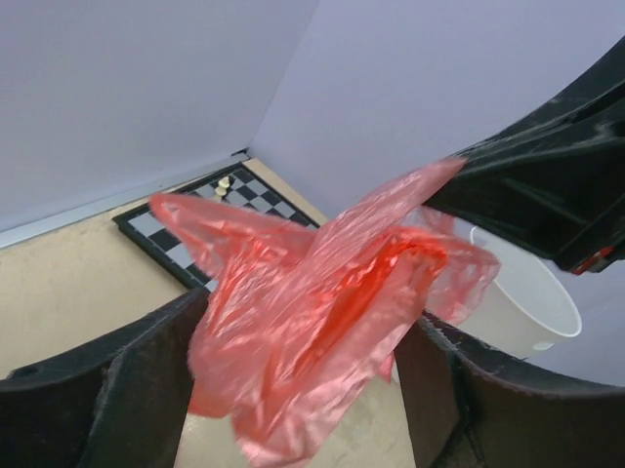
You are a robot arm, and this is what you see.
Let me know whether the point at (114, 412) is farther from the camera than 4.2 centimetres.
yes
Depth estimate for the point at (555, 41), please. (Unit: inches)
roughly 23 inches
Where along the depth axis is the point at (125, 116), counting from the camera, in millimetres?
roughly 517 millimetres
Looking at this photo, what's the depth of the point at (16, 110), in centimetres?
roughly 39 centimetres
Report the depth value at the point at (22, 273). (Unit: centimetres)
roughly 44 centimetres
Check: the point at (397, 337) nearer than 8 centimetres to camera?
no
